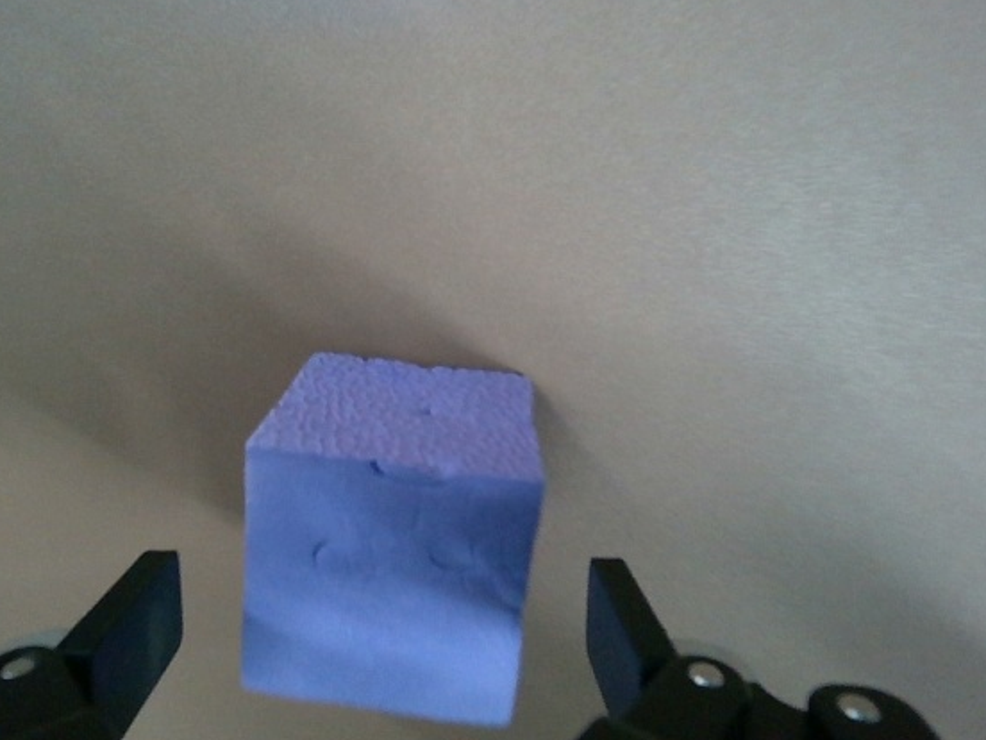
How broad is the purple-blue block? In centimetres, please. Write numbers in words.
Five centimetres
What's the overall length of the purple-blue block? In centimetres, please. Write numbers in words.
Eight centimetres
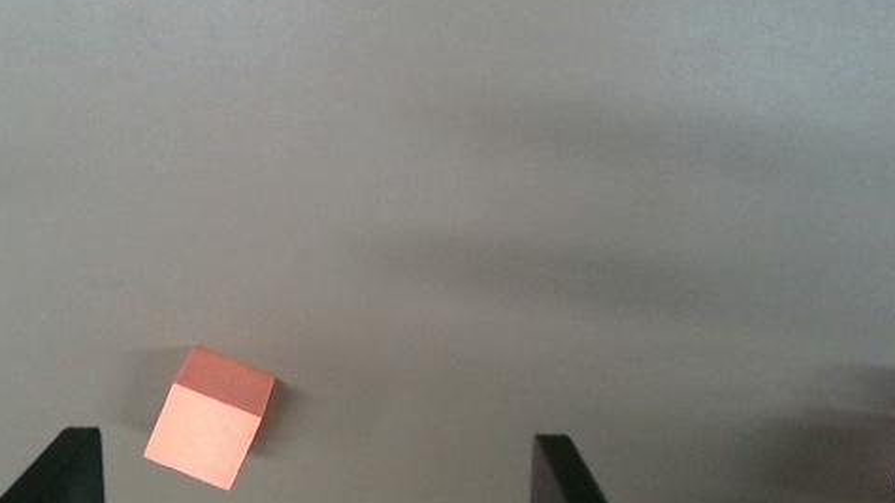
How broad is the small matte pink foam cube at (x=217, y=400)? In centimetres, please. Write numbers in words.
Six centimetres
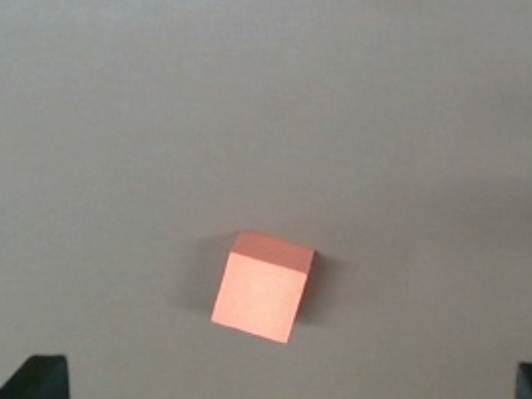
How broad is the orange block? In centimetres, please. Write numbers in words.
Six centimetres
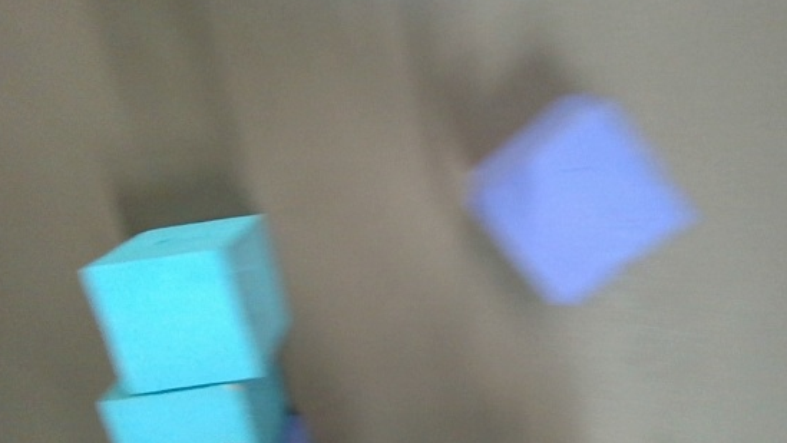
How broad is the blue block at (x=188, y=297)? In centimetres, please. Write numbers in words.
Eight centimetres
